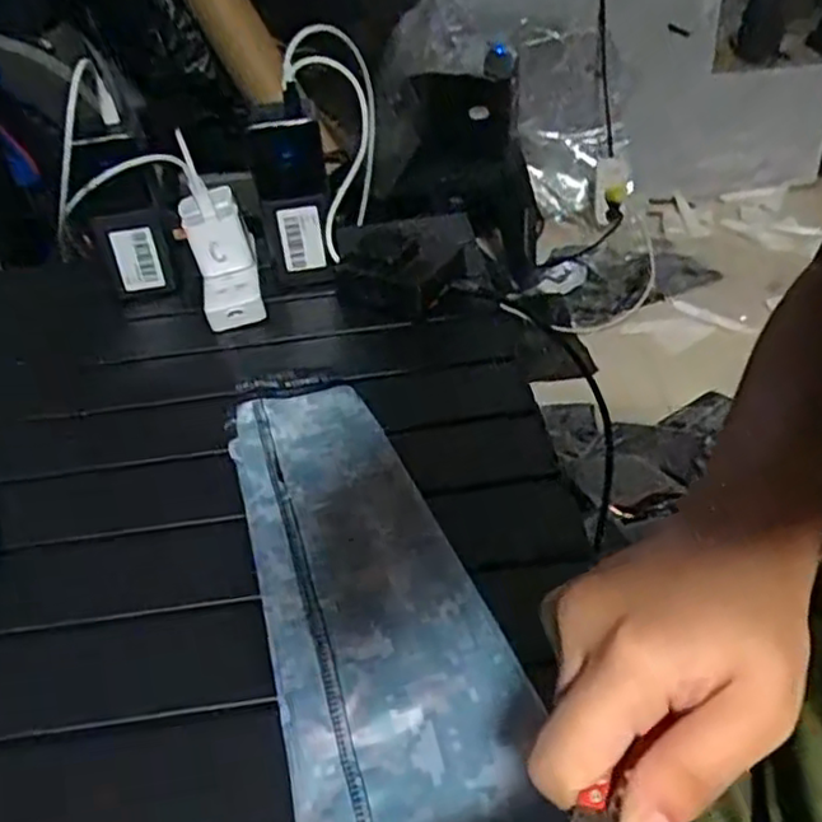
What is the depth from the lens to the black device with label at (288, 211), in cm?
58.4
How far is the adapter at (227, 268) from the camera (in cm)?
59.9
